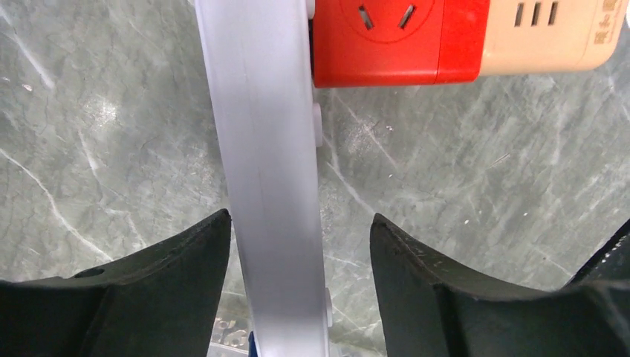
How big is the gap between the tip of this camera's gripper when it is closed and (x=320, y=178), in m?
0.047

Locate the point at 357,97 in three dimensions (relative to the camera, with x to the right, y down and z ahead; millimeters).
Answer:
(24, -46, 177)

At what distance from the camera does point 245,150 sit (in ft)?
0.343

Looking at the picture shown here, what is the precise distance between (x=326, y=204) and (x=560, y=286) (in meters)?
0.211

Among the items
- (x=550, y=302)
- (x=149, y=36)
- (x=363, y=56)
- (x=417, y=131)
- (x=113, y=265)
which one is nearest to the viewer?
(x=550, y=302)

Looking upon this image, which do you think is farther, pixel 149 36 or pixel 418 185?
pixel 418 185

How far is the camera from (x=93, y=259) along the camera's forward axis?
0.191 m

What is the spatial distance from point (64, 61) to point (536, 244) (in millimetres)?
314

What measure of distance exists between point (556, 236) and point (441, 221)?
9.7 cm

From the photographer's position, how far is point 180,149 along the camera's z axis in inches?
6.86

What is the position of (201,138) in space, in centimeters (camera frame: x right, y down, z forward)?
(-6.1, -2.3, 17.3)

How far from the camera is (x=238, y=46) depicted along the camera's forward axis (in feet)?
0.305

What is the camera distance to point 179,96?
0.164 m

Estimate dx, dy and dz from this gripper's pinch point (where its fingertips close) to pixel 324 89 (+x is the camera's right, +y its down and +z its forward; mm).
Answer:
(12, -66, 24)

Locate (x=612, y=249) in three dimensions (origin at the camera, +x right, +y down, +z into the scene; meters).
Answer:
(0.233, 0.054, 0.247)

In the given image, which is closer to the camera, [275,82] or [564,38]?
[275,82]

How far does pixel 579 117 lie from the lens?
0.201m

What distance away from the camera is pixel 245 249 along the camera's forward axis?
117mm

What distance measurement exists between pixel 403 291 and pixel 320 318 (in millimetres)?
48

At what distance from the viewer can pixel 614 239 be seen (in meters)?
0.244

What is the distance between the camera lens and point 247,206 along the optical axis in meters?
0.112

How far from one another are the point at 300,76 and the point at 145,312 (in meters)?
0.075

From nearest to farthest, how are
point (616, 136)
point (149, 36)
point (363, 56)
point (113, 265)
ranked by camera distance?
point (113, 265), point (363, 56), point (149, 36), point (616, 136)

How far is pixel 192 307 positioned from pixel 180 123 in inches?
4.04

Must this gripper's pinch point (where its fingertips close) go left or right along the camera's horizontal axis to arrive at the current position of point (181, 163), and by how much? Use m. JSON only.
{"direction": "left", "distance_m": 0.067}

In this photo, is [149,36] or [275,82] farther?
[149,36]

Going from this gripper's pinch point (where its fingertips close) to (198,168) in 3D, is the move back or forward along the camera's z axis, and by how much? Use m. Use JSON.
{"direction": "forward", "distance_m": 0.030}
